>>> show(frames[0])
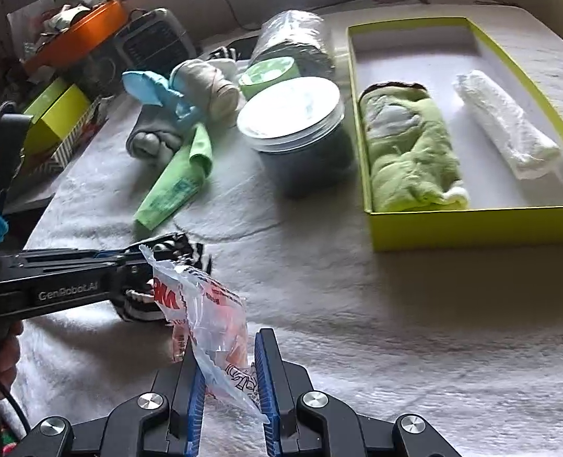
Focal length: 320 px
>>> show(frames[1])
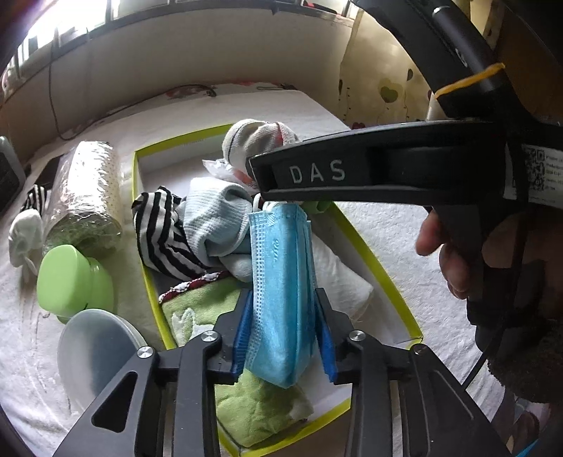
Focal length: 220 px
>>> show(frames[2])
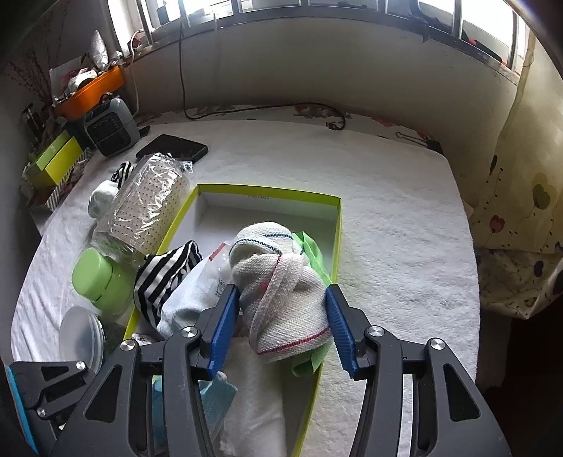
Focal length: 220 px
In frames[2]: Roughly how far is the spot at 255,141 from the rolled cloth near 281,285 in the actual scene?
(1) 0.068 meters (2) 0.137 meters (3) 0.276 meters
3
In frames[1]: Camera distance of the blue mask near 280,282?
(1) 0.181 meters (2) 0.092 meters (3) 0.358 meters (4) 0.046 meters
2
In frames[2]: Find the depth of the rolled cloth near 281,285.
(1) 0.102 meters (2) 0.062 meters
1
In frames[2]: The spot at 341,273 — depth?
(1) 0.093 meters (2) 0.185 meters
2
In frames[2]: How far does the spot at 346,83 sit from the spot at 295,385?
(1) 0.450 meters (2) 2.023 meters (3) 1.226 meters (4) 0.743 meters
1
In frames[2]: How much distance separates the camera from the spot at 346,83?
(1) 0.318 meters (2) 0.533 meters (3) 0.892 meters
1
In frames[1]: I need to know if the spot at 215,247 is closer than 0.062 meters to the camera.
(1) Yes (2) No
2
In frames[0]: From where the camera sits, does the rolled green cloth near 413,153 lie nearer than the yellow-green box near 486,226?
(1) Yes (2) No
2
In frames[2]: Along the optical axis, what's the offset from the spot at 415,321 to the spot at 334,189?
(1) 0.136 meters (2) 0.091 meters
2
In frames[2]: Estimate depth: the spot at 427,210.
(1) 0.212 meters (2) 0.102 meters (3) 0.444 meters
1
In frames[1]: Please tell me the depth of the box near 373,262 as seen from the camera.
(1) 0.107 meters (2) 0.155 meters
2
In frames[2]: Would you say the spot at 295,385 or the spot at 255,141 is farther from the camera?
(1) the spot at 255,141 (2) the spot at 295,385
1
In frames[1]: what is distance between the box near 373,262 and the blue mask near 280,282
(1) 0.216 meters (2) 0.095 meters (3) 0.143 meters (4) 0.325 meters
2
